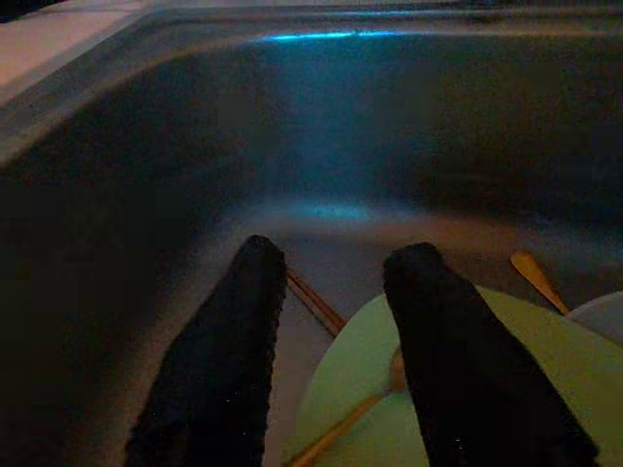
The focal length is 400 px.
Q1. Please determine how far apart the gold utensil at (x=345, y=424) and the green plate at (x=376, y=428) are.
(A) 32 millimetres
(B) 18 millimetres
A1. B

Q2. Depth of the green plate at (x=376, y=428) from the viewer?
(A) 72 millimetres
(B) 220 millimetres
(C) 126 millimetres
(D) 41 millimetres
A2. B

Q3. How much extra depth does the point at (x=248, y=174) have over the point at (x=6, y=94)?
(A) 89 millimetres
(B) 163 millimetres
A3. A

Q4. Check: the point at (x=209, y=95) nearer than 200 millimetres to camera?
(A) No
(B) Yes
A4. A

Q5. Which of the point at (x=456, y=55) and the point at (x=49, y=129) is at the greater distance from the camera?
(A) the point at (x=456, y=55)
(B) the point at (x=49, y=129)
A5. A

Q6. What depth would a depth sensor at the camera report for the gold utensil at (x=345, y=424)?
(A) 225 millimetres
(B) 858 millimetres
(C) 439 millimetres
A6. A

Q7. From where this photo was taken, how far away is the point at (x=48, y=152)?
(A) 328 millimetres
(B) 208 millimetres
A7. B

